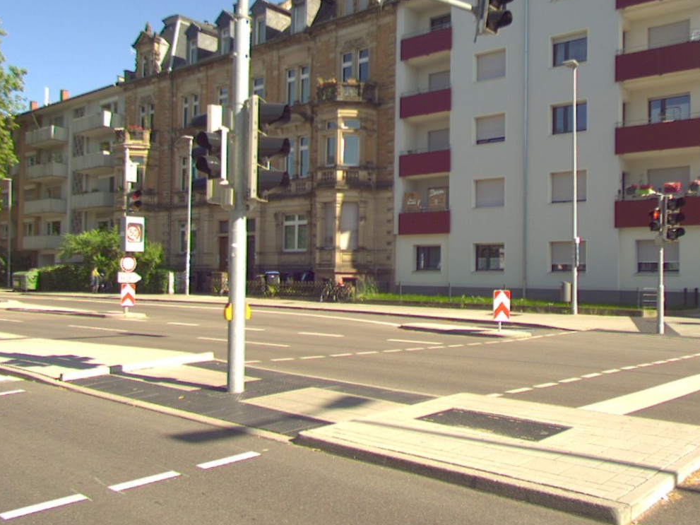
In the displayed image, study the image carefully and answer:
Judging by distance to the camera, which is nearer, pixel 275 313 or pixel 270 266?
pixel 275 313

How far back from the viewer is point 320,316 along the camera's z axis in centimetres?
2659

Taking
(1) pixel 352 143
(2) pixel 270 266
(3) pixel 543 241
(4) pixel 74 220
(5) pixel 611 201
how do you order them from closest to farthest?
(5) pixel 611 201, (3) pixel 543 241, (1) pixel 352 143, (2) pixel 270 266, (4) pixel 74 220

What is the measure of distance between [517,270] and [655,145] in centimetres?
725

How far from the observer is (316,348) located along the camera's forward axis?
1386 cm

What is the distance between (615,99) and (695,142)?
3509 mm

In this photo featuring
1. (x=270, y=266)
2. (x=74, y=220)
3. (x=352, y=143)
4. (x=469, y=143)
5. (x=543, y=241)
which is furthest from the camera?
(x=74, y=220)

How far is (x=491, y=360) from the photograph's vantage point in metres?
11.8

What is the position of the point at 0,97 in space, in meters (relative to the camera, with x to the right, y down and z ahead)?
(-26.95, -12.35, 55.09)

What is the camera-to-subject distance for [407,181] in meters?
34.1

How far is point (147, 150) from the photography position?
4659cm

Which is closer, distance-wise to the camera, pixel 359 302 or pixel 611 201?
pixel 611 201

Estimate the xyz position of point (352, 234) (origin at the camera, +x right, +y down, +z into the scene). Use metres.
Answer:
(0.13, -1.32, 34.28)

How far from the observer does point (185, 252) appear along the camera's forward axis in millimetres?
47718

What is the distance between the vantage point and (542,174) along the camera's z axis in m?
28.7

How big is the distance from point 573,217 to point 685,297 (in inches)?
191

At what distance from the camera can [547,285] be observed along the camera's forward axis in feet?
93.3

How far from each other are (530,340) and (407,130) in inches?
745

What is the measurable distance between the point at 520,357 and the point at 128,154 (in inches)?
1556

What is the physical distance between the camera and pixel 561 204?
2812cm

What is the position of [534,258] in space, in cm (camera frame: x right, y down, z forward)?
(763, -13, 2885)

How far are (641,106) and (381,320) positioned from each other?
43.6ft
